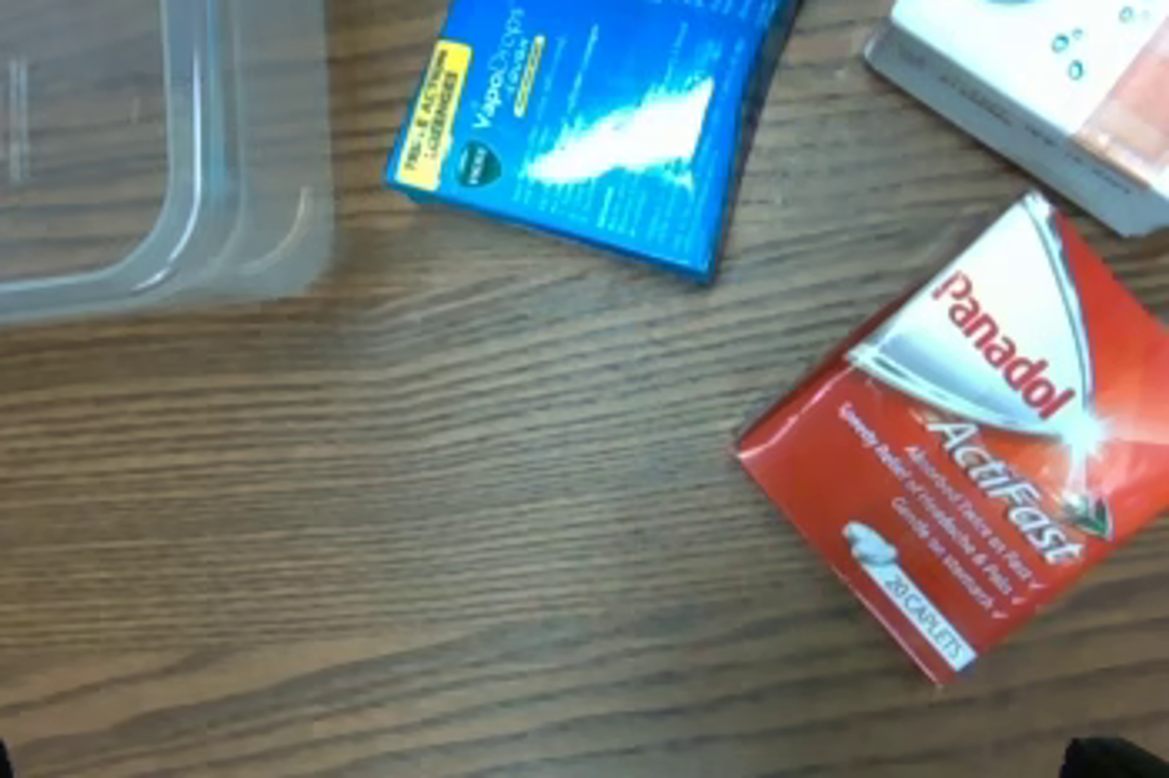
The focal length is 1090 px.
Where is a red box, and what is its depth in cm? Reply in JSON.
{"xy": [1013, 419], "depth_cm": 23.4}
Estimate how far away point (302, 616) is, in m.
0.298
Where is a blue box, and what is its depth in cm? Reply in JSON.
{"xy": [576, 131], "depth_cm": 24.9}
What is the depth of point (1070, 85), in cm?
22.3
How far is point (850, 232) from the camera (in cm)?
26.9
